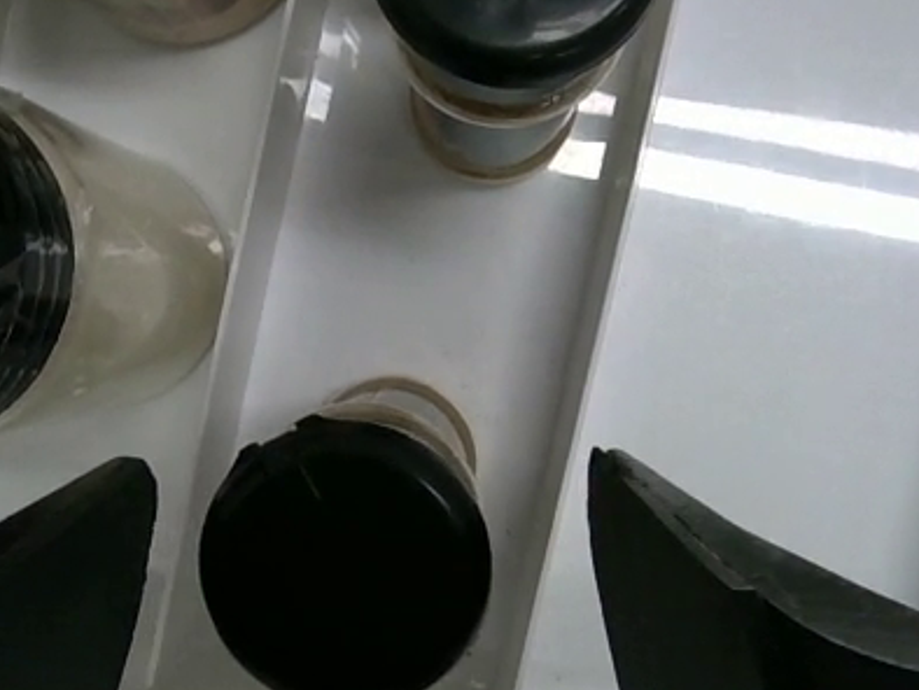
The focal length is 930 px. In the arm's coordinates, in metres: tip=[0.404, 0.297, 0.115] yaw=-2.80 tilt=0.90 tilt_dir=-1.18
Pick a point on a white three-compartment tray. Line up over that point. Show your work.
White three-compartment tray: pixel (782, 278)
Where the gripper would land: (368, 473)
Gap right in the image ≈ 0.093 m
Gap up in the image ≈ 0.038 m
Image right, in the arm's axes = (cos(yaw), sin(yaw)) = (cos(-2.80), sin(-2.80)) = (-0.942, -0.335)
Image up, in the arm's axes = (-sin(yaw), cos(yaw)) = (0.335, -0.942)
Move = gap right · image right + gap up · image up = 0.093 · (-0.942, -0.335) + 0.038 · (0.335, -0.942) = (-0.075, -0.067) m
Goal = tip + move = (0.404, 0.297) + (-0.075, -0.067) = (0.329, 0.230) m
Distance to move = √((-0.075)² + (-0.067)²) = 0.101 m
Already lined up (within 0.02 m)? 0.101 ≥ 0.02, so no
